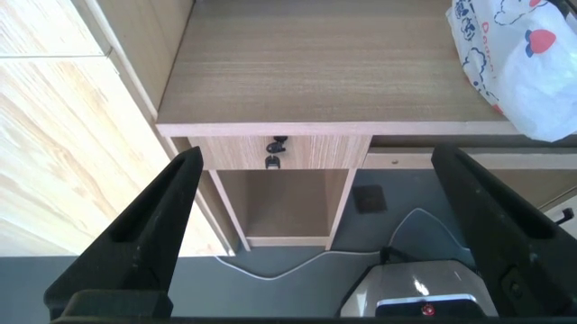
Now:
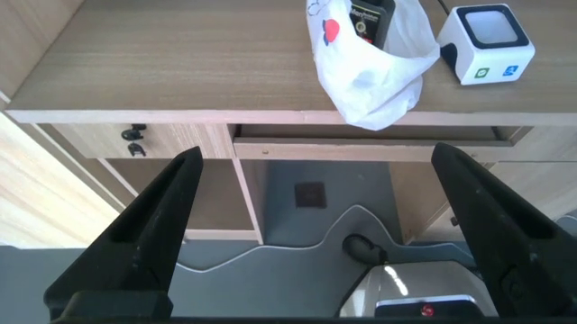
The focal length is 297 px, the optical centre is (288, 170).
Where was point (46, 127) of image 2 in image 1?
[179, 140]
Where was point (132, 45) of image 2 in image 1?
[261, 53]
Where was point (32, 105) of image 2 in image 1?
[182, 119]
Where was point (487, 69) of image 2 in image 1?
out of view
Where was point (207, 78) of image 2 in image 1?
[356, 88]
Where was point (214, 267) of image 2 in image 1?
[282, 275]
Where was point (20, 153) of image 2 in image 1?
[140, 167]
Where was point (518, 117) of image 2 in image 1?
out of view
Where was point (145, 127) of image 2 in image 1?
[286, 139]
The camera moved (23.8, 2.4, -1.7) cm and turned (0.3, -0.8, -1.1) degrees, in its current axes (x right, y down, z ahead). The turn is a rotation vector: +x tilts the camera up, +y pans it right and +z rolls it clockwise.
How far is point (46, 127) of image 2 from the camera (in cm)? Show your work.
Same point in image 1: (179, 140)
Lens distortion: small
Corrected for the turn = (179, 140) rotated by (-0.3, 0.8, 1.1) degrees = (184, 140)
Shift in x = 184 - 46 = 138 px
Pixels from centre = 184 - 288 = -104 px
Depth = (focal length · move right - pixels from centre · move ahead) / shift = (297 · 23.8 - (-104) · (-1.7)) / 138 = (7068.6 - 176.8) / 138 = 6891.8 / 138 = 49.9 cm
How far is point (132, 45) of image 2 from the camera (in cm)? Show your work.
Same point in image 1: (261, 53)
Lens distortion: small
Corrected for the turn = (261, 53) rotated by (-0.3, 0.8, 1.1) degrees = (267, 54)
Shift in x = 267 - 132 = 135 px
Pixels from centre = 267 - 288 = -21 px
Depth = (focal length · move right - pixels from centre · move ahead) / shift = (297 · 23.8 - (-21) · (-1.7)) / 135 = (7068.6 - 35.7) / 135 = 7032.9 / 135 = 52.1 cm
